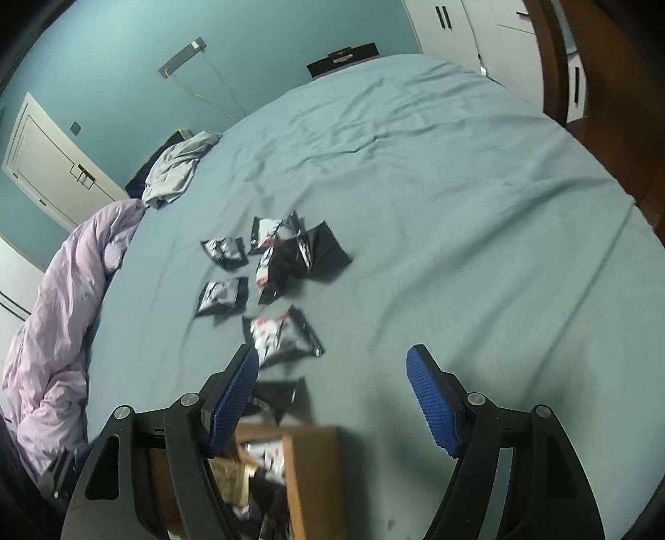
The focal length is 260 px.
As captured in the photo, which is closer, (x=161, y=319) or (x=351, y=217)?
(x=351, y=217)

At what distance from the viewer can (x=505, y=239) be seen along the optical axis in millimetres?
195

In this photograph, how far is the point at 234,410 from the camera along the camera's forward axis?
0.08 m

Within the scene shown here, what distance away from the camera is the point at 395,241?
0.24 meters

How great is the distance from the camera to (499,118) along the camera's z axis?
0.868 feet

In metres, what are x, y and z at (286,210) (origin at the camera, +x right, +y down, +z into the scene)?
(-0.061, -0.096, 0.330)

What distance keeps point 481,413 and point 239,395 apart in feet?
0.28

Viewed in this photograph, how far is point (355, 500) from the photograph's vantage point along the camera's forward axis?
15.2 cm

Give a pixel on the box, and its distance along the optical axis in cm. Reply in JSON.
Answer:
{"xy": [316, 478], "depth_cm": 13.2}

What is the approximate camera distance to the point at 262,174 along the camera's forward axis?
1.359 feet

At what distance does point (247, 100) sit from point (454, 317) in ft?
5.62

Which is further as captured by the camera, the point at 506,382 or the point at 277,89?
the point at 277,89

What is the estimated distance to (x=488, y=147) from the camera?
0.25 m

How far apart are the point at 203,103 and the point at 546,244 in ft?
5.97

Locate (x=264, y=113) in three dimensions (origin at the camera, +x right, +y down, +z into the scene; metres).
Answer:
(-0.203, -0.503, 0.621)

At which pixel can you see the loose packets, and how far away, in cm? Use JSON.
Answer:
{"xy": [283, 337], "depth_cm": 21.8}

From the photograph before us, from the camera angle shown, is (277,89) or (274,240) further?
(277,89)

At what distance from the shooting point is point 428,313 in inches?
7.93

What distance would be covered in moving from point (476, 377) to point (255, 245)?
26.1cm

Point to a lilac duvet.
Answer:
(62, 324)
